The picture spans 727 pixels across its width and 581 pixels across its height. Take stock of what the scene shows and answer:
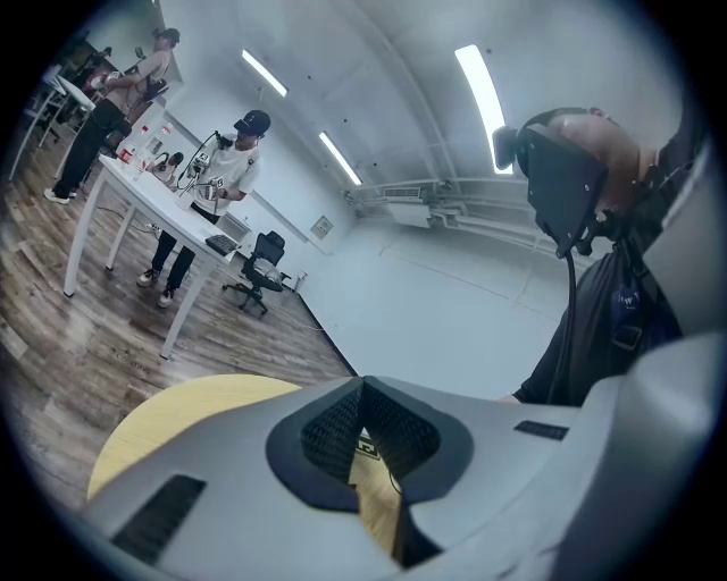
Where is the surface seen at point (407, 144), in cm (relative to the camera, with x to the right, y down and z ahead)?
(78.9, -274.1, 264.4)

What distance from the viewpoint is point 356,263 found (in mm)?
4496

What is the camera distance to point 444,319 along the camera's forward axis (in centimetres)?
254.8

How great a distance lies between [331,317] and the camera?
4.013 meters

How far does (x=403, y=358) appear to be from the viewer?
2.607 m

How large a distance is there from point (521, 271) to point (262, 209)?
590.9 cm

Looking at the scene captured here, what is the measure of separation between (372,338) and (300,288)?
3.383 m

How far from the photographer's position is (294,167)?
397.8cm

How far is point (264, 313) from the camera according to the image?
245.8 centimetres

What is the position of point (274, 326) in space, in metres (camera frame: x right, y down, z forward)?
(-1.412, 0.582, 2.444)

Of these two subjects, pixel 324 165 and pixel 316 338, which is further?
pixel 324 165

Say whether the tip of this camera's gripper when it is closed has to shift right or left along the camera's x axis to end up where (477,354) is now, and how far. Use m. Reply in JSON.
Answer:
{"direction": "right", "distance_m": 1.535}

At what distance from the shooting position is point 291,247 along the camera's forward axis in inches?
192.99

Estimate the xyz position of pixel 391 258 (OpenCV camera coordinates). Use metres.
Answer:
(0.591, -0.706, 3.876)

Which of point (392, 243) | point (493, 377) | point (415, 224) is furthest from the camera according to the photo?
point (392, 243)

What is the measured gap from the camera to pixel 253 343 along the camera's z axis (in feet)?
5.557

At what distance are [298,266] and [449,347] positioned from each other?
4.726 meters

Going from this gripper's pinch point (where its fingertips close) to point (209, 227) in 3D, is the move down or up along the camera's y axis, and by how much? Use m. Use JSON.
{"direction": "up", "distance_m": 0.507}

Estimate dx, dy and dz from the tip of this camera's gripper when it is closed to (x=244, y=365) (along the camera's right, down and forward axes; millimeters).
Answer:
(-1104, 650, 1184)

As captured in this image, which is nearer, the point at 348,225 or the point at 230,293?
the point at 230,293

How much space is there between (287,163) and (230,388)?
539.7cm

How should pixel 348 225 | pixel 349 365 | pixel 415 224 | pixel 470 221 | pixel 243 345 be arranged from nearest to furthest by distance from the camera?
pixel 243 345, pixel 470 221, pixel 349 365, pixel 415 224, pixel 348 225

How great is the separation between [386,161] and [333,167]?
174.7cm

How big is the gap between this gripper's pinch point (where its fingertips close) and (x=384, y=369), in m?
2.896

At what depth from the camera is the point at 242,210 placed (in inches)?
147.65

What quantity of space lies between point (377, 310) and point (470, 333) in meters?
1.735

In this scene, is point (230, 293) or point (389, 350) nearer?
point (230, 293)
